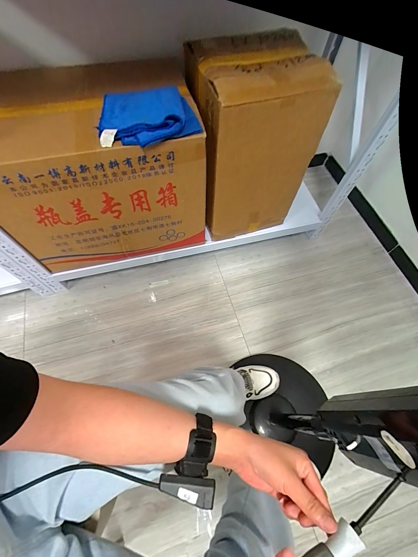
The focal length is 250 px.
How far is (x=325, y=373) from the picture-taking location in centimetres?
94.9

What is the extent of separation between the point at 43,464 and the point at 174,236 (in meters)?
0.721

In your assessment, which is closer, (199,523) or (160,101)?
(160,101)

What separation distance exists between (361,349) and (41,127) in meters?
1.275

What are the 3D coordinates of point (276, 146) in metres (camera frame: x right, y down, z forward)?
(0.185, -0.363, 0.694)

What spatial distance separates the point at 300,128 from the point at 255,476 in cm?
74.4

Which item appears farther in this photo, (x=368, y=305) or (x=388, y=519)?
(x=368, y=305)

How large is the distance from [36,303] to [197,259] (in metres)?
0.698

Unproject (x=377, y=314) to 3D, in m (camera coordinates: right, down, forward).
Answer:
(0.706, 0.153, 1.059)

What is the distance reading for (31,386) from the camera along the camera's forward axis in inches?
10.44

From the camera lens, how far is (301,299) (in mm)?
1075

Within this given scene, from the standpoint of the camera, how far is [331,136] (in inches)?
49.42

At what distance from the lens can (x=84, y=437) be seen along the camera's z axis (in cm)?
28.5

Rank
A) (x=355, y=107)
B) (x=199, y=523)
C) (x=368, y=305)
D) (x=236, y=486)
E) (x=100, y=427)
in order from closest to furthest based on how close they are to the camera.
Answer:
(x=100, y=427) < (x=236, y=486) < (x=199, y=523) < (x=355, y=107) < (x=368, y=305)

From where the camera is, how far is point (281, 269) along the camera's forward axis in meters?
1.140

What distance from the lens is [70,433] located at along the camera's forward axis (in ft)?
0.916

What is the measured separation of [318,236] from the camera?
1.199 metres

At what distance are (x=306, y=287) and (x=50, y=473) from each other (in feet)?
3.357

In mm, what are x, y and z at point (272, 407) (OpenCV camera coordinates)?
(210, 429, 842)

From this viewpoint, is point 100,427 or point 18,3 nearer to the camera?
point 100,427

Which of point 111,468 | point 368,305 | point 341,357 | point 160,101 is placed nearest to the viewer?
point 111,468

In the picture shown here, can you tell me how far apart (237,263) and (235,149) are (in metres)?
0.539

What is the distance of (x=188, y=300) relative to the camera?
3.473 ft
